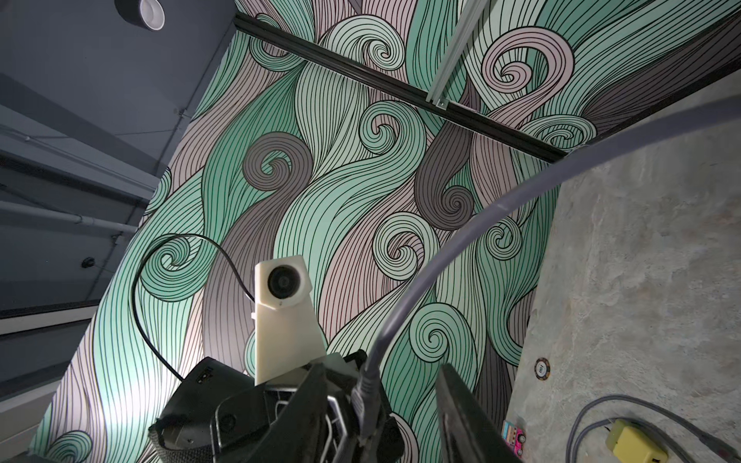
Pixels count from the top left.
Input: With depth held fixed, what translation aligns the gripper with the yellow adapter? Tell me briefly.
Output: 310 millimetres right and 277 millimetres down should do it.
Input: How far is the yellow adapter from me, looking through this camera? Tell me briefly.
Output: Roughly 319 millimetres.
